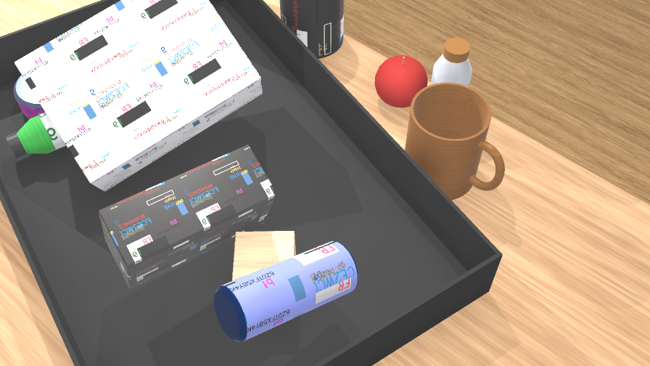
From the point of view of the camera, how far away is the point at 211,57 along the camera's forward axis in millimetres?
802

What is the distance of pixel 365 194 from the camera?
82.9 centimetres

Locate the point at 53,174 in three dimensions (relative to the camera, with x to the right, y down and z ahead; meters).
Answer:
(-0.331, -0.010, 0.849)

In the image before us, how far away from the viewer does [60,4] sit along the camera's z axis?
3.462ft

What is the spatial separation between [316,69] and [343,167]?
0.427 ft

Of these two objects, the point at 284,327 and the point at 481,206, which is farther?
the point at 481,206

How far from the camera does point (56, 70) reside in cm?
78.9

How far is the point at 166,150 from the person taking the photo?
0.835m

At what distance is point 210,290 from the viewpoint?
2.465ft

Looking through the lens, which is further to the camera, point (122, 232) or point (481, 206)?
point (481, 206)

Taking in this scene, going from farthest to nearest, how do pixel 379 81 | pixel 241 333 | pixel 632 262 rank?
pixel 379 81, pixel 632 262, pixel 241 333

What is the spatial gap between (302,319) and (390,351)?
0.098 metres

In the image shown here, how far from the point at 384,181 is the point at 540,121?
1427 millimetres

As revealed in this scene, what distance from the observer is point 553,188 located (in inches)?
33.01

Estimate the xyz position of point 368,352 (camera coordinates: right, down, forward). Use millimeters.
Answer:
(41, 162, 668)

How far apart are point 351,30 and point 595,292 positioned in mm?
1772

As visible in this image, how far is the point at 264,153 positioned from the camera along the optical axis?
34.22 inches
